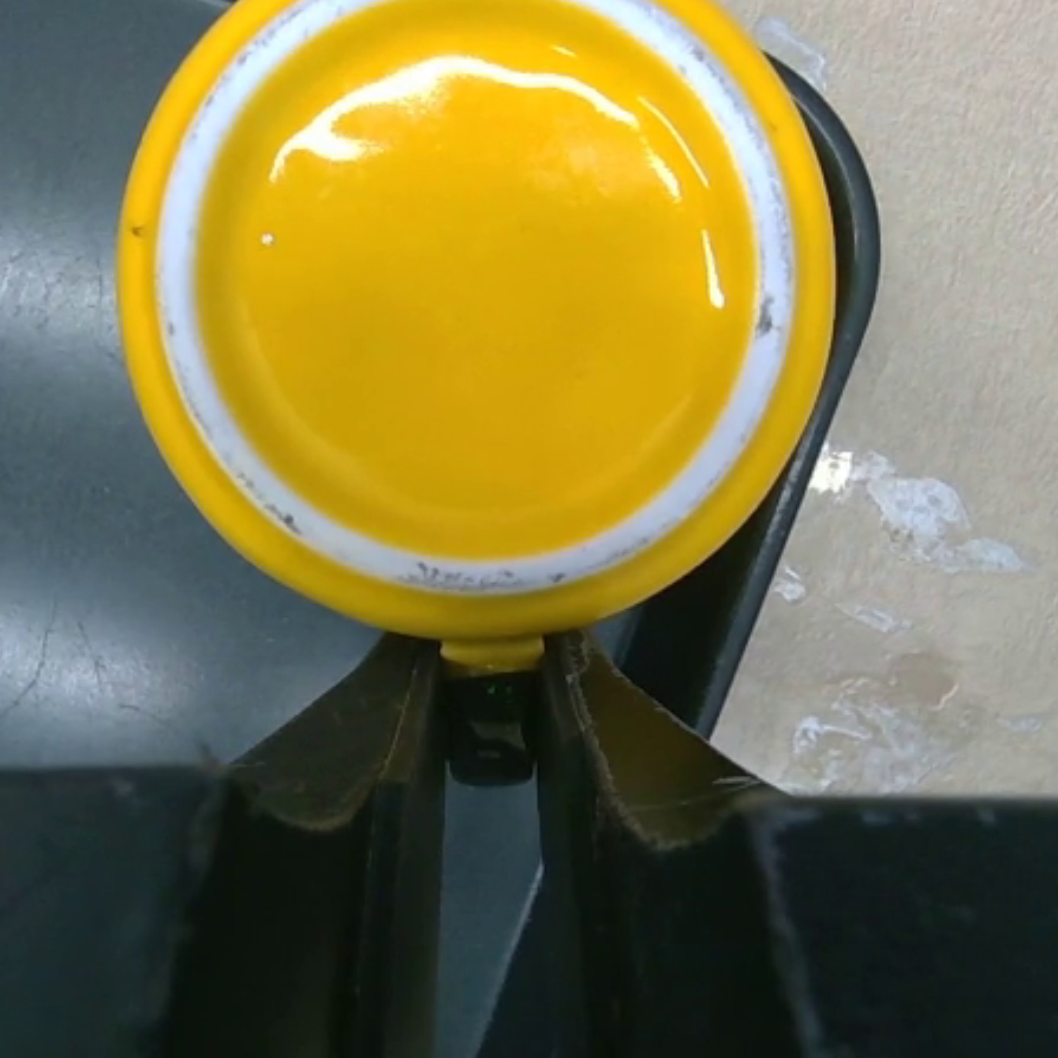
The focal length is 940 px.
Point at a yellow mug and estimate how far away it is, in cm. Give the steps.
Pixel: (479, 247)
Opposite edges: (154, 114), (795, 435)
Apparent size = √((795 - 154)² + (435 - 114)²) = 717 px
Actual size ≈ 7.9 cm
Distance from the camera = focal length × actual size / apparent size = 940 × 7.9 / 717 = 10.4 cm
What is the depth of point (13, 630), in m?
0.191
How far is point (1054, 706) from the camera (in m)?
0.194
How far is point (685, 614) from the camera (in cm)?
17.9
